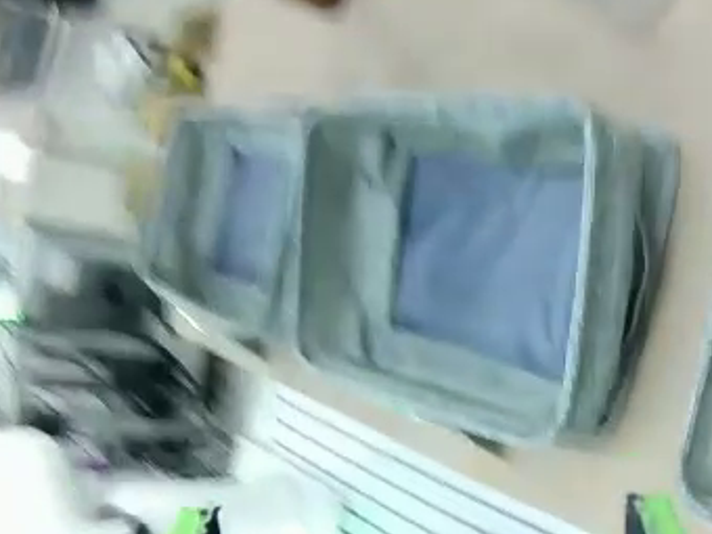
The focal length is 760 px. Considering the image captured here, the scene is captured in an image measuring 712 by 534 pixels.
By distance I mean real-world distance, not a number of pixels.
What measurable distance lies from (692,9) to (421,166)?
0.275 metres

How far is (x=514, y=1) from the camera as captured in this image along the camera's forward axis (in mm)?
620

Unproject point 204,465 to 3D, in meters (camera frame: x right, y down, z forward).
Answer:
(-0.553, 0.708, 2.608)

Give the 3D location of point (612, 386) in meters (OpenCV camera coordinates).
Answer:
(0.168, 0.078, 0.469)

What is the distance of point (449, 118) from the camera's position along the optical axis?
512 mm

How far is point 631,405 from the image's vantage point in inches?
19.36

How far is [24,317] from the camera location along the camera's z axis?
207.2 cm

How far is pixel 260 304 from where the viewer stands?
852mm

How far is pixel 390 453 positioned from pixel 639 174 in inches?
20.24

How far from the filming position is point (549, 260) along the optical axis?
559mm

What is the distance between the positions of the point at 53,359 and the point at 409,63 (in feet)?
6.754

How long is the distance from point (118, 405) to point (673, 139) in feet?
7.641

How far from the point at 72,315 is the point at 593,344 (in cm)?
232.0

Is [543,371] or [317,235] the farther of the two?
[317,235]

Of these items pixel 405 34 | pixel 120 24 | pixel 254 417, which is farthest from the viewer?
pixel 120 24

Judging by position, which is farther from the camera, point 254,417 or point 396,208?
point 254,417

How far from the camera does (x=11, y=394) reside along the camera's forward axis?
6.837 ft

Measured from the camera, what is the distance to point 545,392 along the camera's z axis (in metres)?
0.536

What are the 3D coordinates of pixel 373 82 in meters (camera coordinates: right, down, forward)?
(0.017, -0.187, 0.748)

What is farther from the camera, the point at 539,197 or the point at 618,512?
the point at 539,197

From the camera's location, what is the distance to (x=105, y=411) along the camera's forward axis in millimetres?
2445

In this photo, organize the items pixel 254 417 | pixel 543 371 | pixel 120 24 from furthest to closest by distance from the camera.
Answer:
pixel 120 24 > pixel 254 417 > pixel 543 371

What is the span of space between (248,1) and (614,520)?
31.30 inches
